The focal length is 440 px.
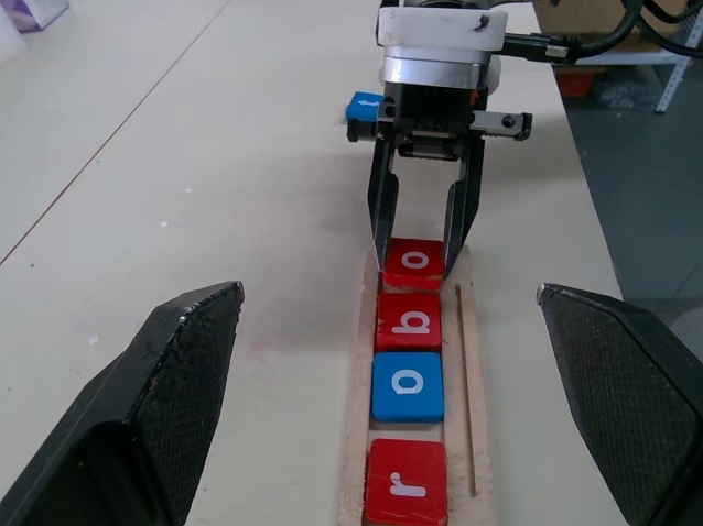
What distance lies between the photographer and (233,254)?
0.826 feet

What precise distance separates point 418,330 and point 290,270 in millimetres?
80

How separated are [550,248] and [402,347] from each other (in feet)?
0.360

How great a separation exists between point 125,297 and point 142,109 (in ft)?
0.704

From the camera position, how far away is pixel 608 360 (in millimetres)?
76

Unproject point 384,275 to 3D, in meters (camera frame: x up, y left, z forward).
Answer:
(-0.007, -0.017, 0.227)

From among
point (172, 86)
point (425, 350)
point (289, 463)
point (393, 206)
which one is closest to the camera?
point (289, 463)

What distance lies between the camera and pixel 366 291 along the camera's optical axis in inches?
8.99

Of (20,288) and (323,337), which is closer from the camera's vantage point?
(323,337)

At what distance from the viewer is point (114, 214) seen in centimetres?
28.3

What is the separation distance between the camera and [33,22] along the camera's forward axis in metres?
0.500

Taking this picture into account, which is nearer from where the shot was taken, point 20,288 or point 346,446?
point 346,446

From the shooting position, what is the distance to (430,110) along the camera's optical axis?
20.1 cm

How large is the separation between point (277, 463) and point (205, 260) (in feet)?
0.414

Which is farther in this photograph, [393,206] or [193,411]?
[393,206]

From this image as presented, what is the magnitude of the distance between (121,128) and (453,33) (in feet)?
0.976

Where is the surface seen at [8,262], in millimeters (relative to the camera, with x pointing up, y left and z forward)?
(0, 210, 259)

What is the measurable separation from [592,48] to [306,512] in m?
0.240

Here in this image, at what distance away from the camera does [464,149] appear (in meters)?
0.220

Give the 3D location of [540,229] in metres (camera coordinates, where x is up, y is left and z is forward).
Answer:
(0.020, -0.112, 0.254)

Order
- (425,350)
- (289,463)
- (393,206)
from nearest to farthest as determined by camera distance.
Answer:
(289,463), (425,350), (393,206)

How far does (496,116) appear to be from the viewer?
0.687 ft

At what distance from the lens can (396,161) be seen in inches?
11.94
